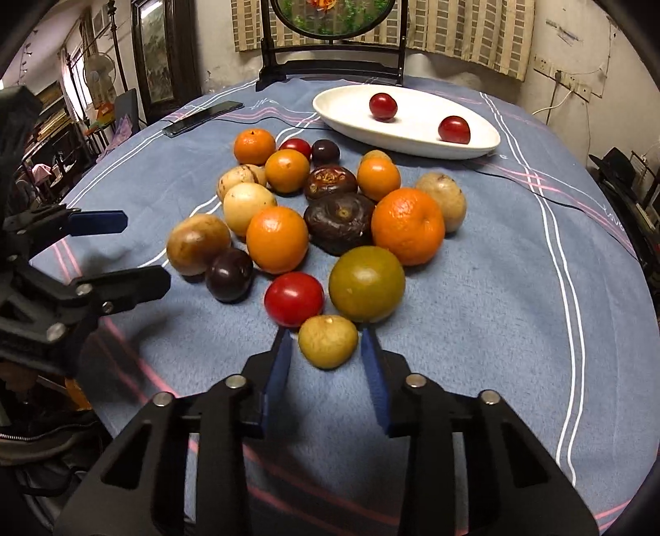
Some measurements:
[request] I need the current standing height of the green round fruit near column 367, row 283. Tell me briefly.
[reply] It stands 3.2 centimetres high.
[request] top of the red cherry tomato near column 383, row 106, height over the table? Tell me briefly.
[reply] Its top is 4.1 centimetres up.
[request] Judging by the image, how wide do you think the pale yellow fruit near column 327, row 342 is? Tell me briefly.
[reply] It measures about 2.7 centimetres.
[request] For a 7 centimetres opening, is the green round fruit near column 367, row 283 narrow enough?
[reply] Yes.
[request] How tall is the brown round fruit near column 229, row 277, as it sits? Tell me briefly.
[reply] Its top is 1.9 centimetres up.
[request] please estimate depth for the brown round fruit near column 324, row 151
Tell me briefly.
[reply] Looks like 22.0 centimetres.
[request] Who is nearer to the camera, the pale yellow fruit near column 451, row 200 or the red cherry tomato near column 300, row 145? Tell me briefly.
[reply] Should be the pale yellow fruit.
